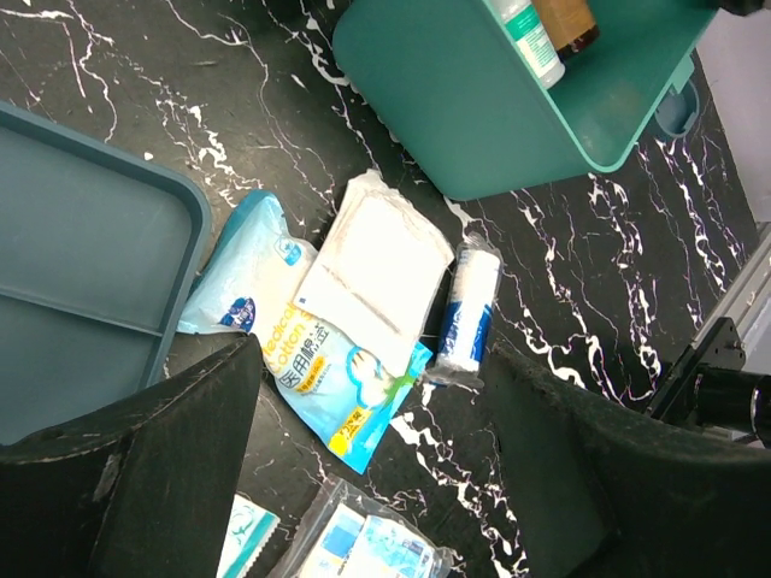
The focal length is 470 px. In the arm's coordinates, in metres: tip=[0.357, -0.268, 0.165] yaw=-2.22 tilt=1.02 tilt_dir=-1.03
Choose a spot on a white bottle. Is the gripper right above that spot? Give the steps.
White bottle: pixel (523, 24)
Spot straight below the gripper: (263, 335)
Error right in the picture ≈ 0.174 m
Error up in the picture ≈ 0.211 m
Picture right, in the arm's axes = (cos(yaw), sin(yaw)) = (cos(-2.22), sin(-2.22)) = (-0.605, -0.797)
Picture up, in the arm's axes = (-sin(yaw), cos(yaw)) = (0.797, -0.605)
Move = error right × picture right + error up × picture up = 0.174 × (-0.605, -0.797) + 0.211 × (0.797, -0.605) = (0.063, -0.266) m
Target = tip + move = (0.357, -0.268) + (0.063, -0.266) = (0.420, -0.534) m
Distance to move = √(0.063² + (-0.266)²) = 0.273 m
Lined up (within 0.02 m)? 0.273 ≥ 0.02, so no
